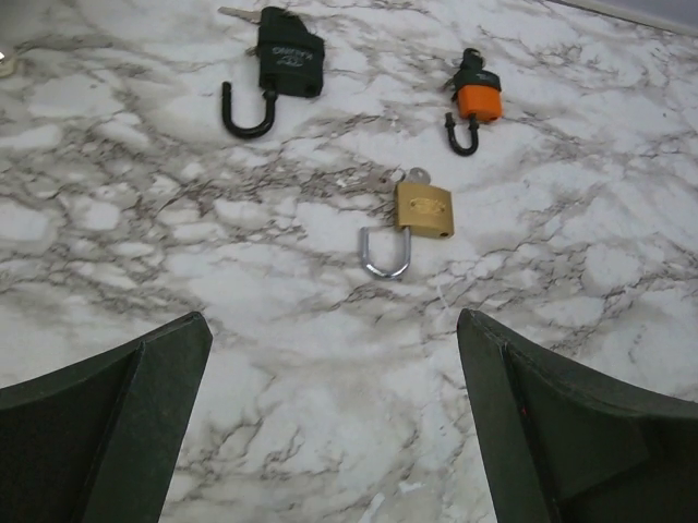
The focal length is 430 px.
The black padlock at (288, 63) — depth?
341 millimetres

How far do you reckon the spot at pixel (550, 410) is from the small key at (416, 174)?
304 millimetres

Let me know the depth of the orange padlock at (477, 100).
397 millimetres

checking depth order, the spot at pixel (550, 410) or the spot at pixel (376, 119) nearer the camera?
the spot at pixel (550, 410)

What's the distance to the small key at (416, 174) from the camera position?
367 millimetres

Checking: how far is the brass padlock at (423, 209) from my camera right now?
337 millimetres

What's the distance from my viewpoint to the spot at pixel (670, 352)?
377 millimetres

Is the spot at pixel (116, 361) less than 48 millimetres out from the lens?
nope

